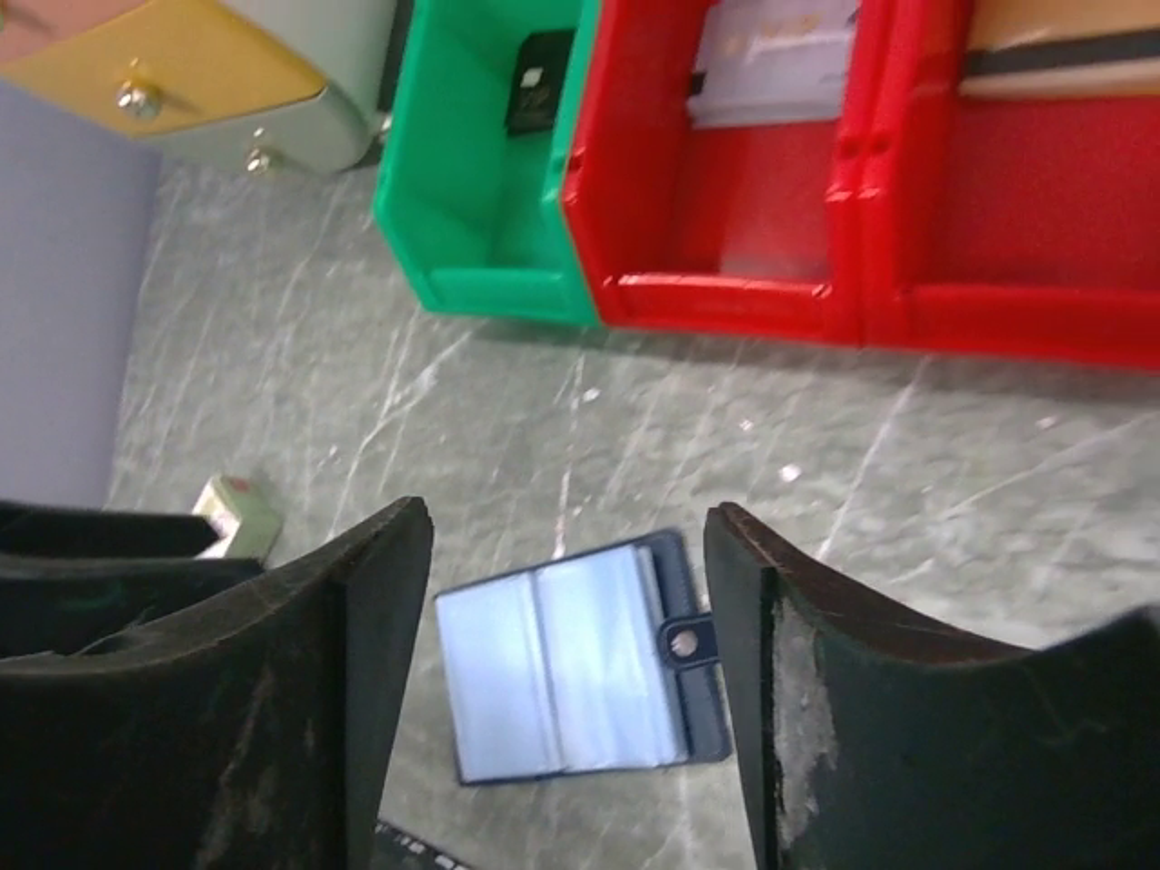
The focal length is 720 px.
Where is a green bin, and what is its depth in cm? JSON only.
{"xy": [468, 212], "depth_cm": 39.9}
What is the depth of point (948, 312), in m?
0.244
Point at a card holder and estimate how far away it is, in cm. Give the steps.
Position in the image: (570, 680)
Edges: (567, 561), (596, 771)
Span in the image = sqrt((596 - 567)^2 + (771 - 561)^2) = 212 px
Physical span ≈ 10.0 cm
Depth = focal length * physical span / span in the image = 720 * 10.0 / 212 = 34.0 cm
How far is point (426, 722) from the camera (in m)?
0.404
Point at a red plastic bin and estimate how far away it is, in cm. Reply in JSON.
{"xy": [707, 231], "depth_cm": 34.4}
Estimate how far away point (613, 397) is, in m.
0.364
